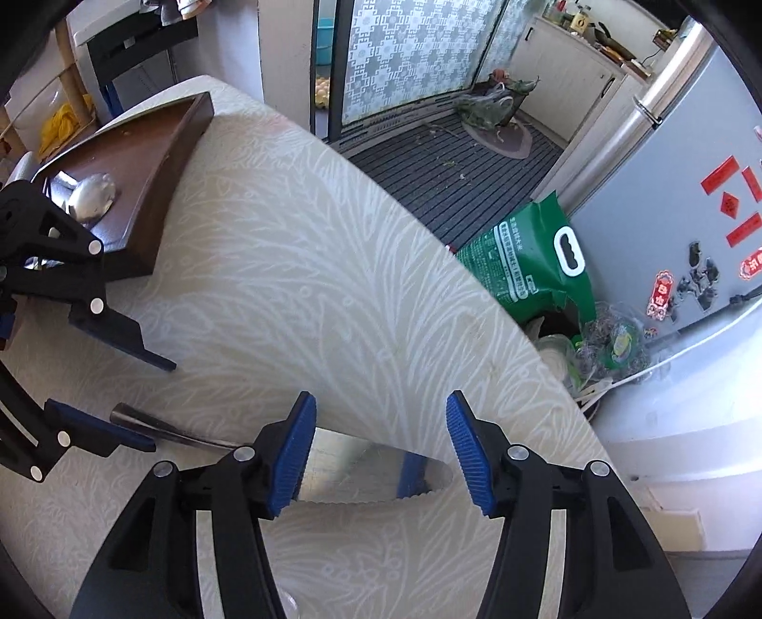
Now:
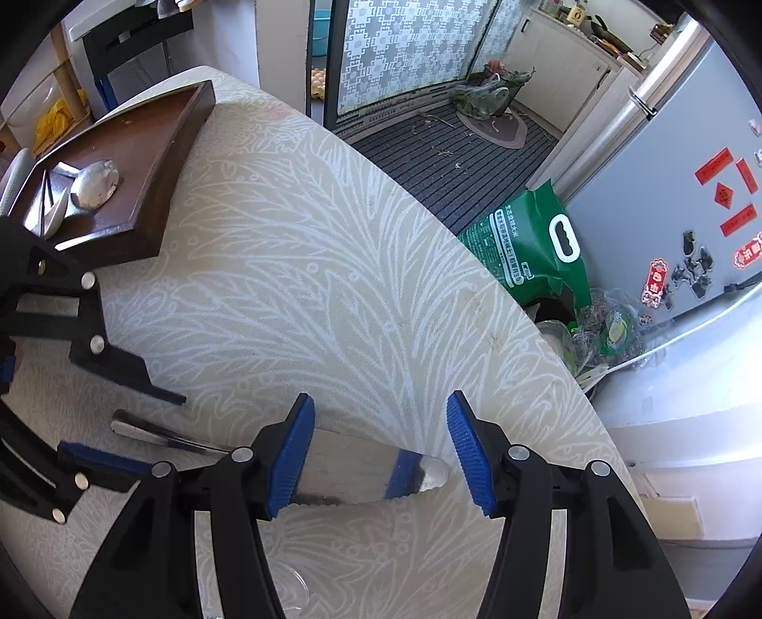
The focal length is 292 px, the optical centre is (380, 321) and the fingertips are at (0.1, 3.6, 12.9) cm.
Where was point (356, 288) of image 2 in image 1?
[350, 314]
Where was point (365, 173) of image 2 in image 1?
[362, 191]
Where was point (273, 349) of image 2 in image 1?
[264, 376]
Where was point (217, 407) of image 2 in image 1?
[209, 432]
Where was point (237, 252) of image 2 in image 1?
[230, 274]
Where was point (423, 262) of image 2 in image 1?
[421, 285]
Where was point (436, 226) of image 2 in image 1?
[436, 247]
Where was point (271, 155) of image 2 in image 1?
[266, 171]
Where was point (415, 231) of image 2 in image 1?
[413, 252]
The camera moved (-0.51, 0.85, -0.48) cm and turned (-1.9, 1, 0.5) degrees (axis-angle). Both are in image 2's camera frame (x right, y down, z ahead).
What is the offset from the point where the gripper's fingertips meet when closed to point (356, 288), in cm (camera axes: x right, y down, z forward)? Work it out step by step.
In image 1: (350, 314)
Lens distortion: small
With the camera's turn undone = (350, 314) rotated by (1.9, -1, -0.5) degrees = (345, 305)
Shift in y = 305 - 288 = 17 px
Pixels from centre = 305 - 321 = -16 px
Depth = (focal length * move down - pixels from centre * move ahead) / shift = (292 * 0.85 - (-16) * (-0.48)) / 17 = (248.2 - 7.68) / 17 = 240.52 / 17 = 14.1 cm
Right of the camera = (x - centre x) * depth / focal length = (356 - 380) * 14.1 / 292 = -1.2 cm
Down from the camera = (y - centre y) * depth / focal length = (288 - 321) * 14.1 / 292 = -1.6 cm
From the fingertips = (right, down, depth) - fingertips = (-1.2, -1.6, 14.1) - (0.1, 3.6, 12.9) = (-1.3, -5.2, 1.2) cm
If I closed now, would that point be between the fingertips? no
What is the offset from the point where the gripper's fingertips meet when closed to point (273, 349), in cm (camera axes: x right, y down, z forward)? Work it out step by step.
In image 1: (264, 376)
Lens distortion: too large to triangulate
Depth by eye ~ 13.1 cm
Right of the camera ~ -5.0 cm
Down from the camera ~ 1.3 cm
From the fingertips = (right, down, depth) - fingertips = (-5.0, 1.3, 13.1) - (0.1, 3.6, 12.9) = (-5.1, -2.3, 0.2) cm
If I closed now, would that point be between the fingertips? no
